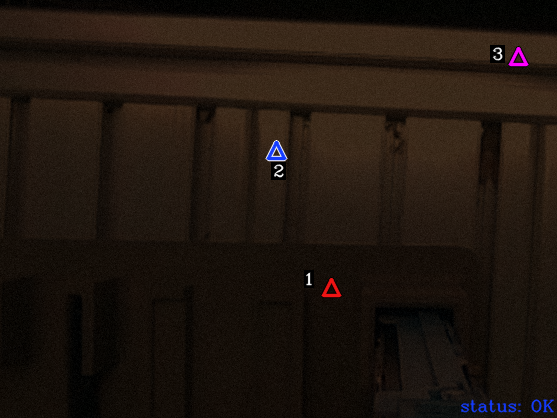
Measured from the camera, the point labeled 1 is 286 millimeters away.
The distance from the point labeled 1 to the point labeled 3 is 122 millimeters.
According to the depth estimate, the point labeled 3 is 280 millimeters from the camera.
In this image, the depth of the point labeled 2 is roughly 300 millimeters.
